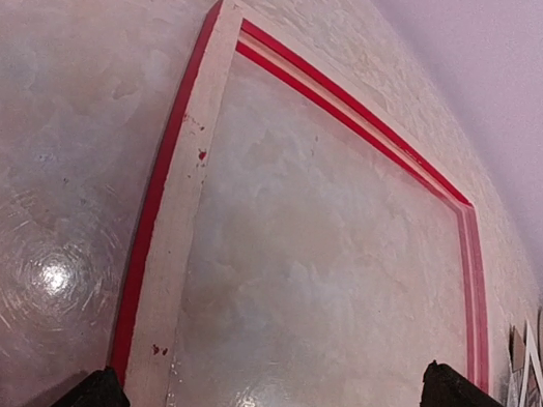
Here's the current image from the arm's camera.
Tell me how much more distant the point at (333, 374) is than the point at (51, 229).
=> approx. 6.4 cm
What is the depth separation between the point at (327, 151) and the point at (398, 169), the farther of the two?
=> approx. 5.9 cm
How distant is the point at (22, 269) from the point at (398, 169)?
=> approx. 27.4 cm
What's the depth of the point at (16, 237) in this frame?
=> approx. 10.3 cm
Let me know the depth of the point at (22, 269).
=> approx. 10.2 cm
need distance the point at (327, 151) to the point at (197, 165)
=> approx. 11.1 cm
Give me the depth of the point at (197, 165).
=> approx. 14.7 cm
